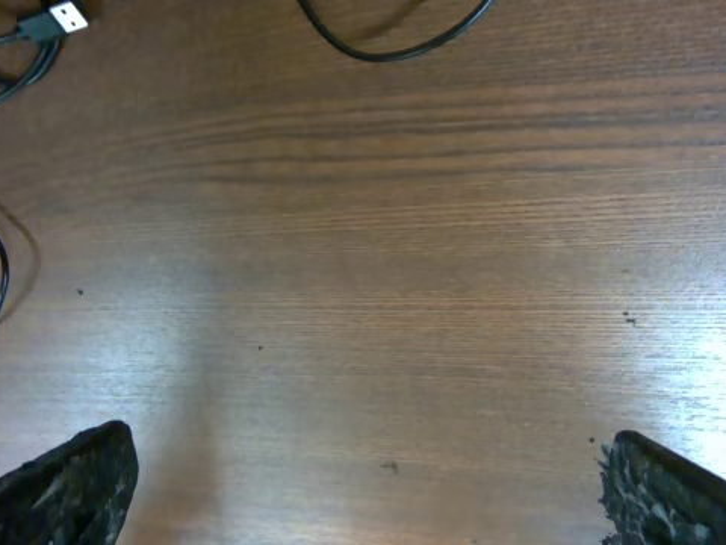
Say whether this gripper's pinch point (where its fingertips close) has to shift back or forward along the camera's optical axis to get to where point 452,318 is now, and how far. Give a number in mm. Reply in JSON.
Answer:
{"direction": "forward", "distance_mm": 160}

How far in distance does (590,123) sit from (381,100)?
91mm

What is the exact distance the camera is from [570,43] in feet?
0.647

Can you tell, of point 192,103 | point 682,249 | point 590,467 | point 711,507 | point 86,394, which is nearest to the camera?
point 711,507

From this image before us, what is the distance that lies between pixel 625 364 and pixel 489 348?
2.64 inches

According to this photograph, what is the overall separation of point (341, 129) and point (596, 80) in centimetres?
11.3

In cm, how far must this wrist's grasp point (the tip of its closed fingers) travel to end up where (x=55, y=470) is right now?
5.3

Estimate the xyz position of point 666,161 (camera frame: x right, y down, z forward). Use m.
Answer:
(0.129, -0.047, 0.204)

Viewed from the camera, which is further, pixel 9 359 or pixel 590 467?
pixel 9 359

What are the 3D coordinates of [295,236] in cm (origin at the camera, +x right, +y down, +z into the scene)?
(-3.5, -1.9, 26.0)

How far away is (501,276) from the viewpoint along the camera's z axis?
24.1cm

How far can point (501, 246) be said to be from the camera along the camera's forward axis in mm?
235

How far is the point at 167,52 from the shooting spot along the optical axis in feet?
0.788

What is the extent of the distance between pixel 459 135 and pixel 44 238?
0.254 metres

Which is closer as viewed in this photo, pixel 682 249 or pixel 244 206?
pixel 682 249

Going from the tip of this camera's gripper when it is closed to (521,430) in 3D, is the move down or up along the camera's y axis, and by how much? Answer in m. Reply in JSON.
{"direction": "down", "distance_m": 0.053}

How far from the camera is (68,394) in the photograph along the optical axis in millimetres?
349

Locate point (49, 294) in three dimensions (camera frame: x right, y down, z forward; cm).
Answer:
(-20.1, 1.4, 31.8)

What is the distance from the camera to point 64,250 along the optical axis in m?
0.302

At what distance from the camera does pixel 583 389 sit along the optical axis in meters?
0.252

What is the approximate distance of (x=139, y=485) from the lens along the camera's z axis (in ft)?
1.205

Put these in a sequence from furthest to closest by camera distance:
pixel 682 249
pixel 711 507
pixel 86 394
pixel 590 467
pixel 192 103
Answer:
pixel 86 394 → pixel 590 467 → pixel 192 103 → pixel 682 249 → pixel 711 507

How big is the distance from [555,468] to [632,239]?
0.452 feet

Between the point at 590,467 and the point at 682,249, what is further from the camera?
the point at 590,467

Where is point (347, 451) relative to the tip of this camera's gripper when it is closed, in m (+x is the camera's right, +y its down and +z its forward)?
(-0.012, 0.077, 0.211)

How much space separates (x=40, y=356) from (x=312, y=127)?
0.845 ft

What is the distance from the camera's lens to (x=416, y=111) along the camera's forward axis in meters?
0.222
